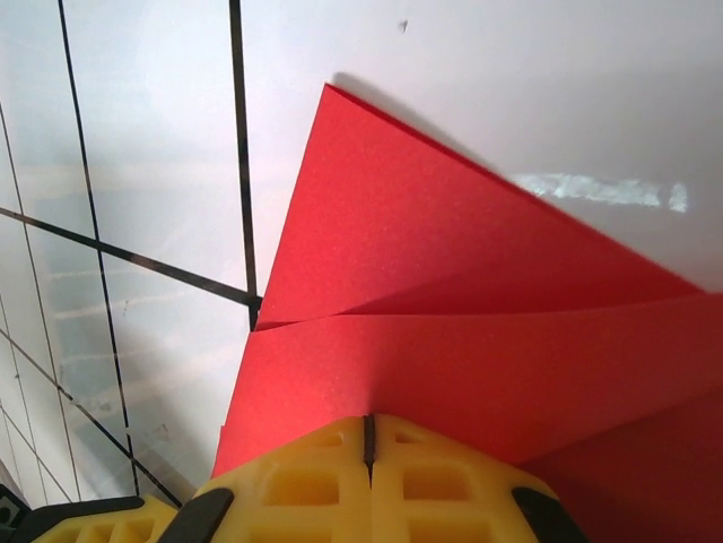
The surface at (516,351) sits 2.7 inches from the camera.
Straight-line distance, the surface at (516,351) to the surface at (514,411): 0.4 inches.
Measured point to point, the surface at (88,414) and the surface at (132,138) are 6.6 inches apart.
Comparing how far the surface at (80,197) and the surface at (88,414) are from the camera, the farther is the surface at (88,414).
